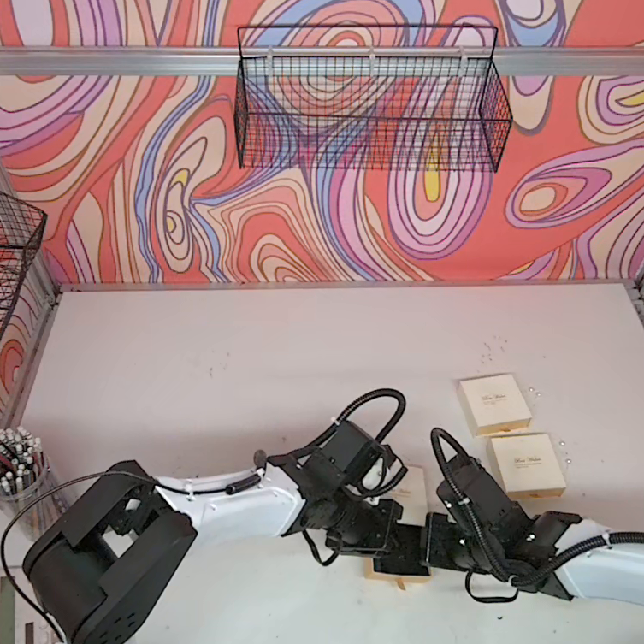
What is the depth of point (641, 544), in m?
0.562
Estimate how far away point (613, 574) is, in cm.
56.4
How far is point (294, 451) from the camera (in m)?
0.733
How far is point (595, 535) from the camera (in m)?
0.606
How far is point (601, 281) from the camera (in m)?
1.265
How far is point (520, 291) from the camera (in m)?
1.247
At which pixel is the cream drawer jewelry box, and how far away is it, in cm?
(495, 403), 101.6 cm
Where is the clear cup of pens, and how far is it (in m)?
(13, 466), 0.775 m
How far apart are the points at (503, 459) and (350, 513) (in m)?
0.312
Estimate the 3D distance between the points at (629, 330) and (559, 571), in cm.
71.0
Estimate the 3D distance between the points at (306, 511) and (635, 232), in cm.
89.2
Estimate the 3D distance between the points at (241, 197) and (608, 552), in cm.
81.0
